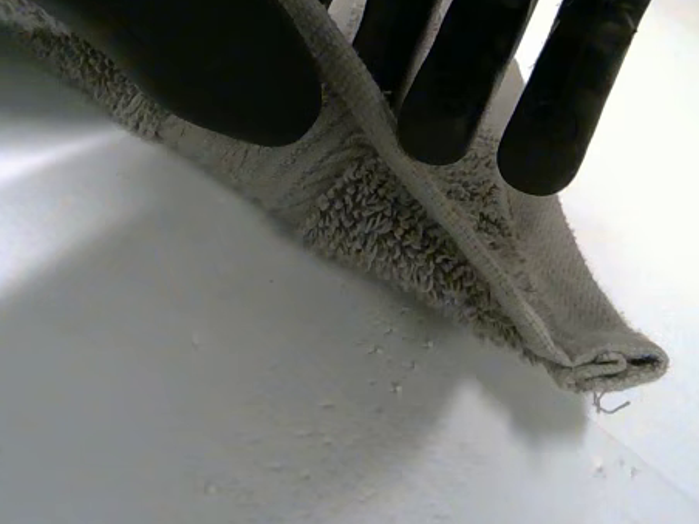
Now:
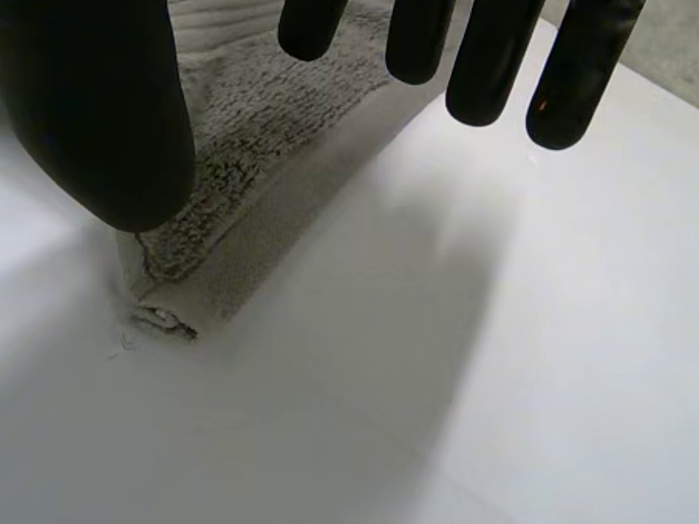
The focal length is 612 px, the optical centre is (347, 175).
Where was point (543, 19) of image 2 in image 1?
out of view
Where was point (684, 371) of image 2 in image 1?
out of view
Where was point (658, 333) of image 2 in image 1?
out of view
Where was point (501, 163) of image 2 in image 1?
out of view
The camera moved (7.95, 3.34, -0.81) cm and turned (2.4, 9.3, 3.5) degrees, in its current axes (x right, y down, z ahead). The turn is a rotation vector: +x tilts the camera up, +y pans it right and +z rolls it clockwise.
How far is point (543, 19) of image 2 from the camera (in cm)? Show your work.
Same point in image 1: out of view, so can't triangulate
Estimated depth ≈ 59.4 cm
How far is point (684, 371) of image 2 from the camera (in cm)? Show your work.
Same point in image 1: out of view, so can't triangulate
Estimated depth ≈ 19.6 cm
